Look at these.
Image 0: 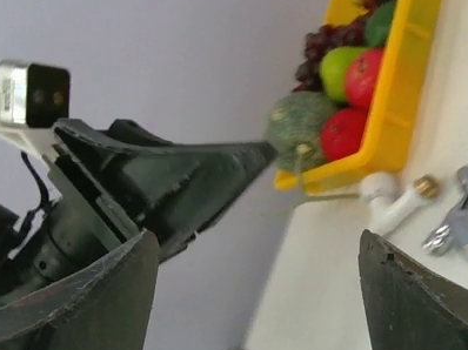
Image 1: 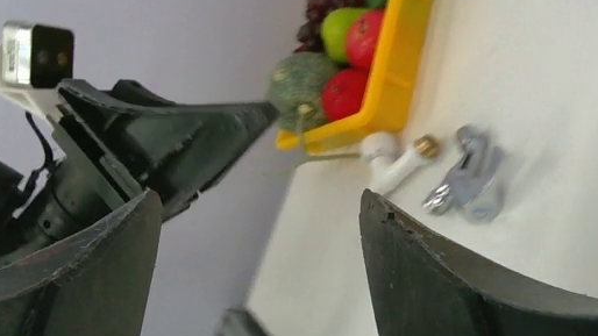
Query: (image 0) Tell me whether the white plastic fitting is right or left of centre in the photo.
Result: Right.
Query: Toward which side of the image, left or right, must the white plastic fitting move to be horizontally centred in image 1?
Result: Left.
